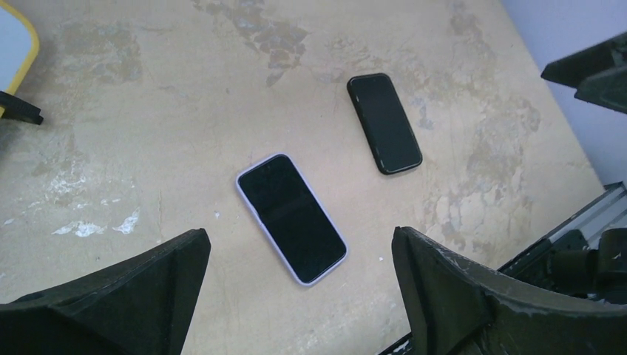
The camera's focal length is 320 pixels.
Question: Between the surface at (576,247) and the surface at (611,276), which is at greater depth? Answer in a sentence.
Answer: Of the surface at (576,247) and the surface at (611,276), the camera is farther from the surface at (576,247).

Question: I need to know which is nearer the camera, the surface at (223,102) or the surface at (602,313). Answer in a sentence.
Answer: Of the surface at (223,102) and the surface at (602,313), nearest the camera position is the surface at (602,313).

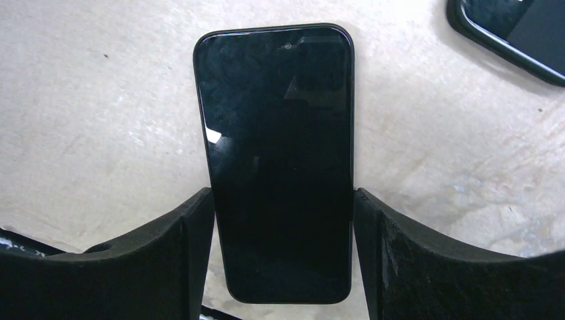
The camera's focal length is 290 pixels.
Question: Between the surface at (204,92) and the surface at (28,158), which is at greater depth? Answer in a sentence.
Answer: Of the surface at (204,92) and the surface at (28,158), the camera is farther from the surface at (28,158).

Question: I need to know which is nearer the camera, the surface at (435,278) or the surface at (274,21). Answer in a sentence.
Answer: Of the surface at (435,278) and the surface at (274,21), nearest the camera position is the surface at (435,278).

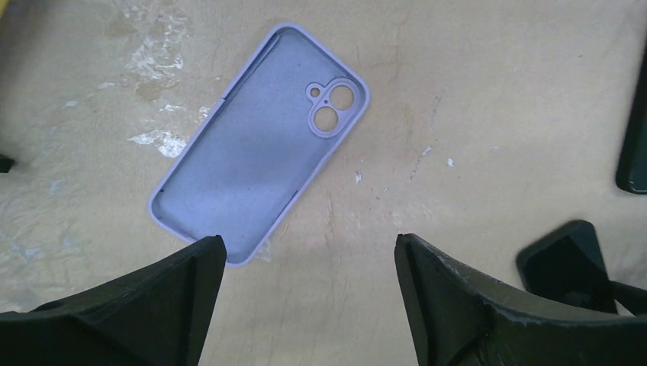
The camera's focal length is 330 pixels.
Question: Between the surface at (88,261) and the surface at (632,183), which is at greater depth? Answer in a sentence.
Answer: Of the surface at (88,261) and the surface at (632,183), the camera is farther from the surface at (632,183).

